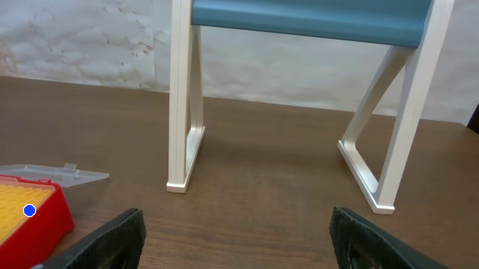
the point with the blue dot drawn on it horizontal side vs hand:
Left
